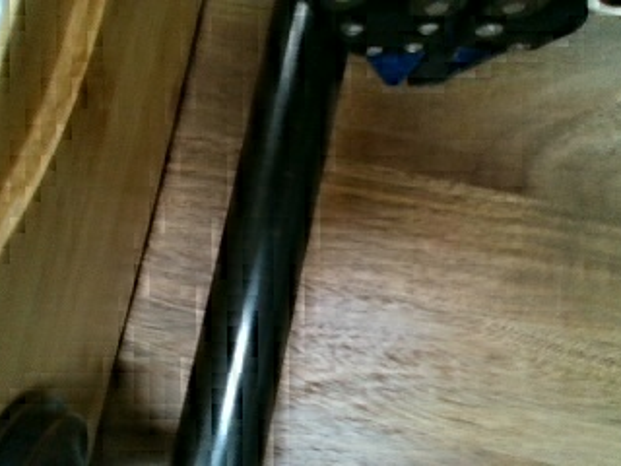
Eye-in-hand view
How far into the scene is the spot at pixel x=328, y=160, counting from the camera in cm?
21.5 cm
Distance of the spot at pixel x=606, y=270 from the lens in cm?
20.6 cm
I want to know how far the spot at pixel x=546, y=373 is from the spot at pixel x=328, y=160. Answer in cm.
10.3 cm
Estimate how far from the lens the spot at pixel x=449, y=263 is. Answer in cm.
20.9 cm
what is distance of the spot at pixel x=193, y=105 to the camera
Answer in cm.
22.0 cm
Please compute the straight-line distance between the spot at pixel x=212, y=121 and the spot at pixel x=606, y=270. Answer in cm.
14.6 cm
